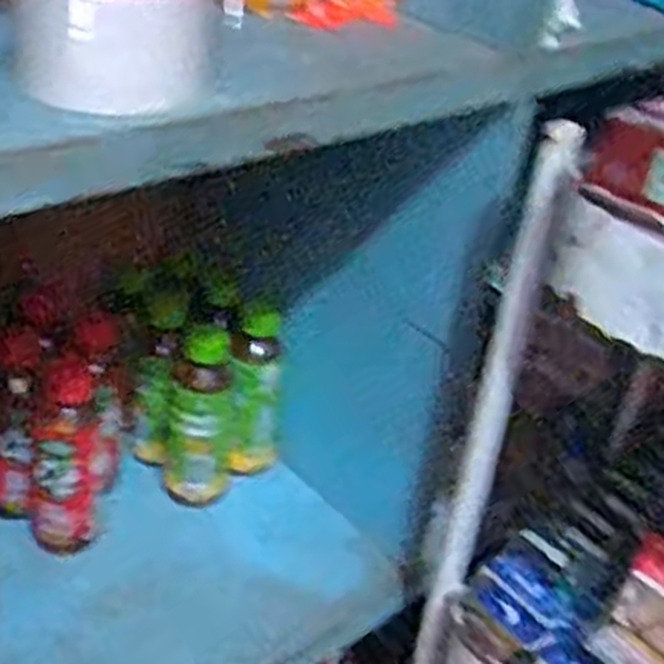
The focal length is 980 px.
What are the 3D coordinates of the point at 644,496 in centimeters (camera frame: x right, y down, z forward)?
(20.7, 10.8, 67.1)

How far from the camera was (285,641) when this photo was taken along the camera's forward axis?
698mm

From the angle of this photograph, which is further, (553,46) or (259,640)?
(259,640)

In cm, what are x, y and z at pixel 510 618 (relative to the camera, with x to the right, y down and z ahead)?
(10.5, 17.0, 60.3)

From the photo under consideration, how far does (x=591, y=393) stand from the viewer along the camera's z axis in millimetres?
735

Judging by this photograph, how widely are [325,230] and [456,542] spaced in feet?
0.751

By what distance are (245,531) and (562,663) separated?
10.25 inches

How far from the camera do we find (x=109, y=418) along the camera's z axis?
0.738 metres

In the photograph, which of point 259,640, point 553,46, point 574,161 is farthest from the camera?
point 259,640

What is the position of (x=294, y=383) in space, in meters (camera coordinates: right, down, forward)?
(-0.029, 0.039, 0.762)

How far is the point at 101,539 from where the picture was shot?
0.709 meters

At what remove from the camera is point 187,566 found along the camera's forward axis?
718 mm

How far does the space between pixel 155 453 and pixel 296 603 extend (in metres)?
0.156

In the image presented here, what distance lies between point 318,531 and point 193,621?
114 millimetres

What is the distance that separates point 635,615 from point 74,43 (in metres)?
0.422

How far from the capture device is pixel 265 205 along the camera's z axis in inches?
28.09

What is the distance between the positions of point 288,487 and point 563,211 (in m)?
0.367

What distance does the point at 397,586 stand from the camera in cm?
73.0

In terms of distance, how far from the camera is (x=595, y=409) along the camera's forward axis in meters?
0.737

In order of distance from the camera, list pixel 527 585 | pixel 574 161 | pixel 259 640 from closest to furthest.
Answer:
pixel 574 161 → pixel 527 585 → pixel 259 640

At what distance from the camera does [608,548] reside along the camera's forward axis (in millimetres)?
640

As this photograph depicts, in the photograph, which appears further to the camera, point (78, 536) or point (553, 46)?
point (78, 536)

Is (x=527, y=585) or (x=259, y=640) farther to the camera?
(x=259, y=640)
